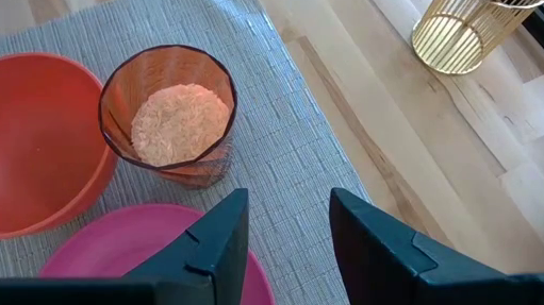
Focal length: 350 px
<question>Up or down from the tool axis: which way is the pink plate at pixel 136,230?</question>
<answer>Down</answer>
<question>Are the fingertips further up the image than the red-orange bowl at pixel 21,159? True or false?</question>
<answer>False</answer>
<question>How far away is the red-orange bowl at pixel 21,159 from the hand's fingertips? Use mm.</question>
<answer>301 mm</answer>
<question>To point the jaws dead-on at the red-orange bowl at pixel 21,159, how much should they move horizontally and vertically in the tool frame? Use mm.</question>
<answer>227 mm to the left; 59 mm down</answer>
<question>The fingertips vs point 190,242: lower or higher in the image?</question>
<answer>Higher</answer>
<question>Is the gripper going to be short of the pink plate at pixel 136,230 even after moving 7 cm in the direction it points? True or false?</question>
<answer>True</answer>
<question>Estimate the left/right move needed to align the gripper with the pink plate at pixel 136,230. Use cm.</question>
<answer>11.8 cm to the left</answer>
